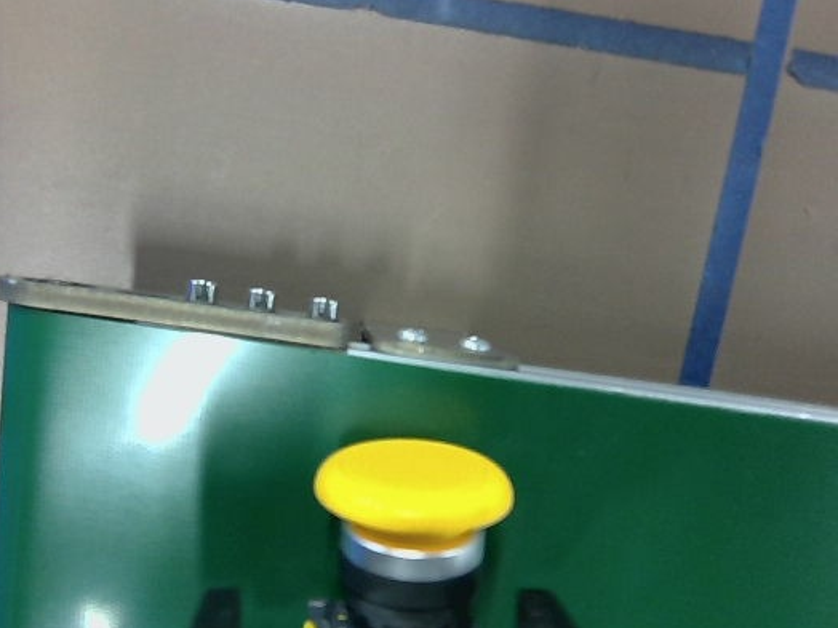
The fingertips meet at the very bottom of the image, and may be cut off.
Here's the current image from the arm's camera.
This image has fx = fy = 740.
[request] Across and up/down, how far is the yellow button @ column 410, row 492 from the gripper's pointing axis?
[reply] 5 mm to the right, 27 mm up.
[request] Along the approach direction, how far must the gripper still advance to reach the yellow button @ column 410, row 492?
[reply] 7 mm.
